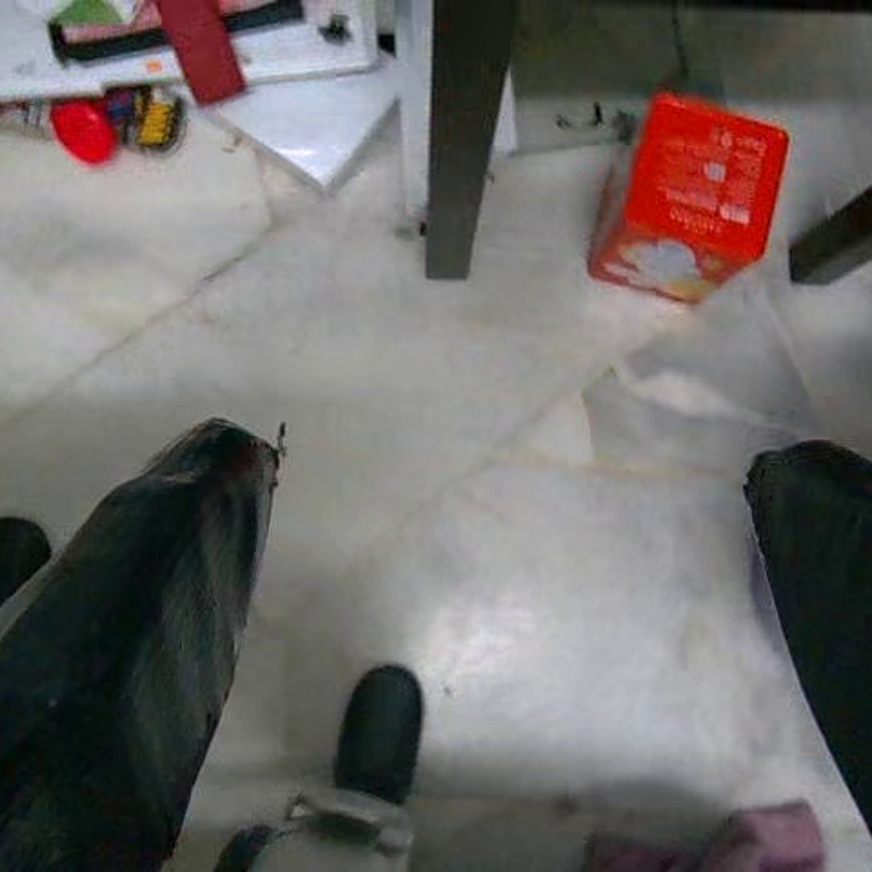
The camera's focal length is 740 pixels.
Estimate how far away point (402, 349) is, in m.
0.666
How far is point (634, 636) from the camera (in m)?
0.662
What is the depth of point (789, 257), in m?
0.695
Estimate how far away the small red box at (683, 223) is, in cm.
61.7
